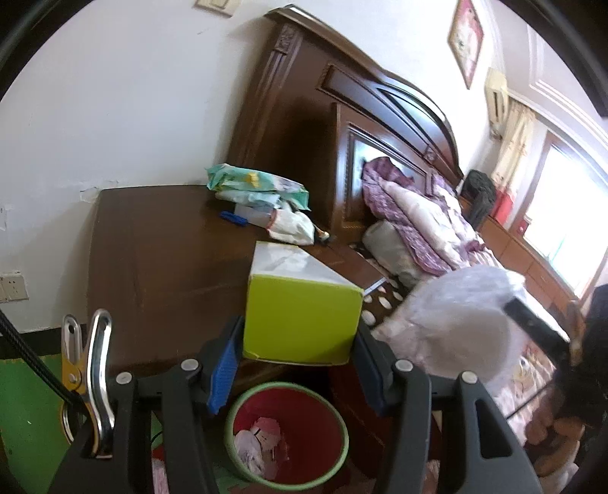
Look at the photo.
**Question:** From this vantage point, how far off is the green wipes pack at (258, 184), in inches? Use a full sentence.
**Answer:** The green wipes pack at (258, 184) lies at roughly 15.4 in from the camera.

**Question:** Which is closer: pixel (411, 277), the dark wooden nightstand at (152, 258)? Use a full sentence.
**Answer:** Between pixel (411, 277) and the dark wooden nightstand at (152, 258), the one closer to the camera is the dark wooden nightstand at (152, 258).

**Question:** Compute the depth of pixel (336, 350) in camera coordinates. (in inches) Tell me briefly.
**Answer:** The z-distance from the camera to pixel (336, 350) is 3.8 in.

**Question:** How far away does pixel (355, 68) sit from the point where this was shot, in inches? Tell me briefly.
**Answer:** Pixel (355, 68) appears at a camera distance of 18.4 in.

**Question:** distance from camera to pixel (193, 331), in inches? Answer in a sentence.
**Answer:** The distance between the camera and pixel (193, 331) comes out to 7.8 in.

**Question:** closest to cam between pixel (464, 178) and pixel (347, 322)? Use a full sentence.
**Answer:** From the camera's viewpoint, the closer of pixel (464, 178) and pixel (347, 322) is pixel (347, 322).

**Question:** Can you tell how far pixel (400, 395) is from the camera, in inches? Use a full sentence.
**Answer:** From where the picture was taken, pixel (400, 395) is about 2.4 in away.

